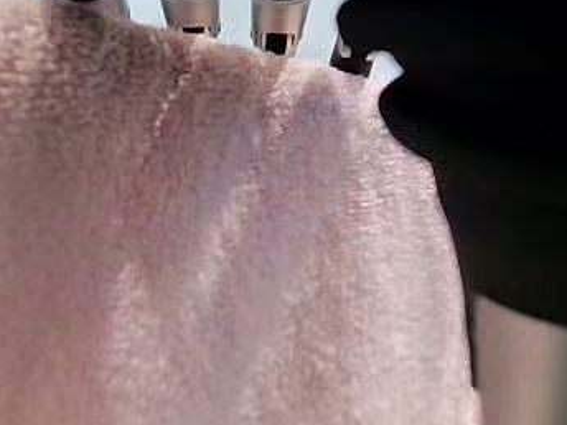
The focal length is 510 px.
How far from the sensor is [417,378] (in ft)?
0.710

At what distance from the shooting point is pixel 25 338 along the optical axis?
5.98 inches

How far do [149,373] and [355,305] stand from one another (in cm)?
8.2

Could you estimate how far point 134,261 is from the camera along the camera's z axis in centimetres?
16.5

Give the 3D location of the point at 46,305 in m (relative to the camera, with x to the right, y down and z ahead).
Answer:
(-0.072, 0.028, 0.154)

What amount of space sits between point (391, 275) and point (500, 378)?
14.4 centimetres

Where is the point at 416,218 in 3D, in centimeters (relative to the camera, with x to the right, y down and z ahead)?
(5.2, 0.2, 20.9)

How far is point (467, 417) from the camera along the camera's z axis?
218 mm

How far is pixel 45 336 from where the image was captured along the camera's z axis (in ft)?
0.508

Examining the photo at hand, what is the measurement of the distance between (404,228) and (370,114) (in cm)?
5.1

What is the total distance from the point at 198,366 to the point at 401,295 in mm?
86

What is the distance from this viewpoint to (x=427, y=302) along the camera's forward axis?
216mm

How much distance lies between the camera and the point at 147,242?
0.166m

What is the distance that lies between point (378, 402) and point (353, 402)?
0.011 meters

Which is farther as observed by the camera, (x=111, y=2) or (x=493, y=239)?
(x=111, y=2)

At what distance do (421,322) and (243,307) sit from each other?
0.252ft

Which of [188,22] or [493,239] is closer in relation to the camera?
[493,239]

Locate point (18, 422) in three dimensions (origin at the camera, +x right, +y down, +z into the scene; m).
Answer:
(-0.078, 0.062, 0.152)

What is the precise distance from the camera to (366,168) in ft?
0.639

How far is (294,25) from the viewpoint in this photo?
0.485 ft
